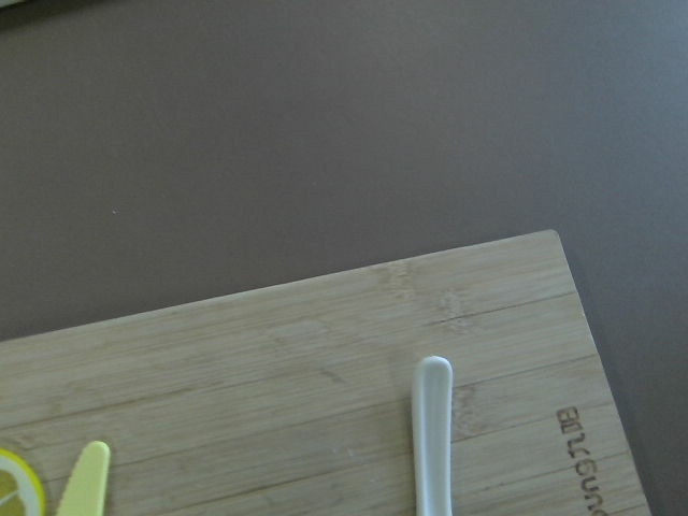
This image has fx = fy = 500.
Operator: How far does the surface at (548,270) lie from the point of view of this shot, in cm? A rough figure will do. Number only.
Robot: 24
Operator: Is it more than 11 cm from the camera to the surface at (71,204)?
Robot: Yes.
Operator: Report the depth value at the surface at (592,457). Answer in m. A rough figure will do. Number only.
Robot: 0.22
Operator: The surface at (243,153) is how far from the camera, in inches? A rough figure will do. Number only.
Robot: 10
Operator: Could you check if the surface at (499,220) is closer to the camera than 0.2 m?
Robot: No.
